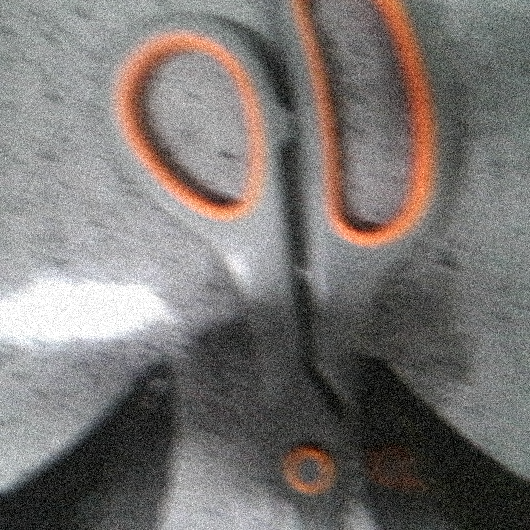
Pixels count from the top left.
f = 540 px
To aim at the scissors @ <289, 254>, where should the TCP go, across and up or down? Right: 0.2 inches and up: 1.0 inches.
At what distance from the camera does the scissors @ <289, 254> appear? 5.1 inches.
